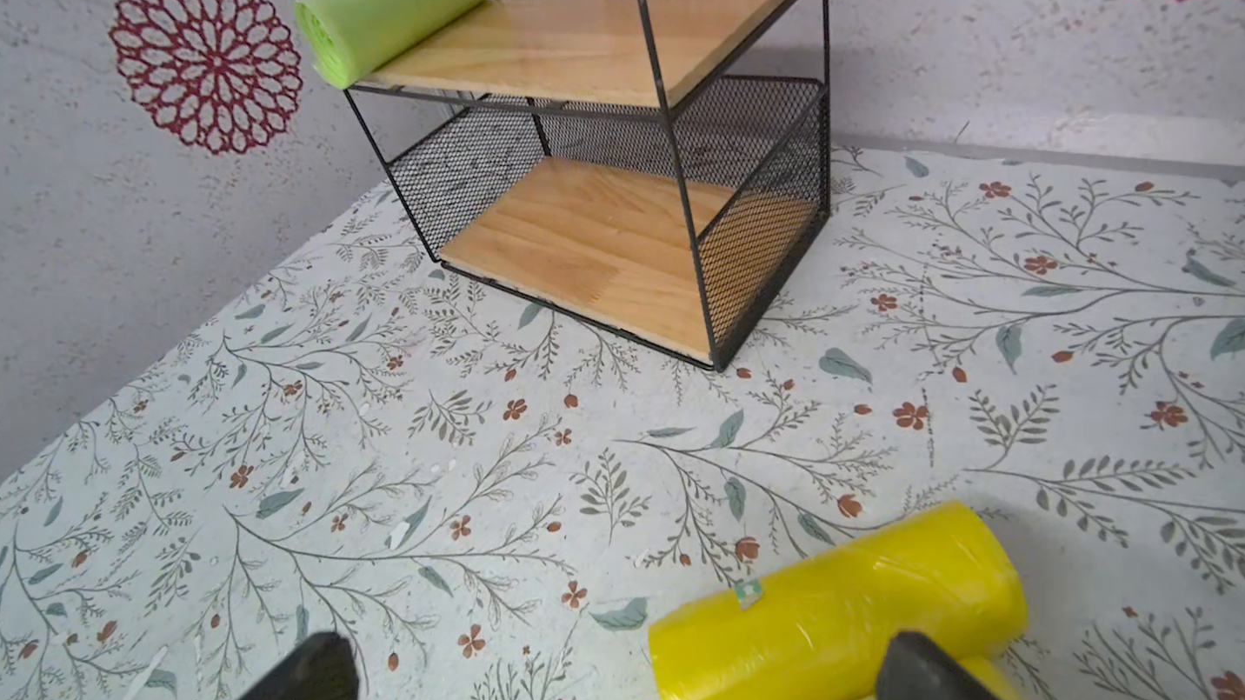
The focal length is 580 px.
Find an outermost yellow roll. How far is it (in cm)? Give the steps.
Location: (764, 653)
Endpoints: (660, 693), (1010, 563)
Apparent size = √((1010 - 660)² + (693 - 563)²) = 373 px
Real size ≈ 13.4 cm
Depth = focal length · real size / apparent size = 580 · 13.4 / 373 = 20.8 cm
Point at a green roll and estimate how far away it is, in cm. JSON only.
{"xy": [376, 11], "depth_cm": 38.4}
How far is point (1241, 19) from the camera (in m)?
0.35
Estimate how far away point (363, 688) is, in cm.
29.2
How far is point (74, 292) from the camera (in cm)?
57.2
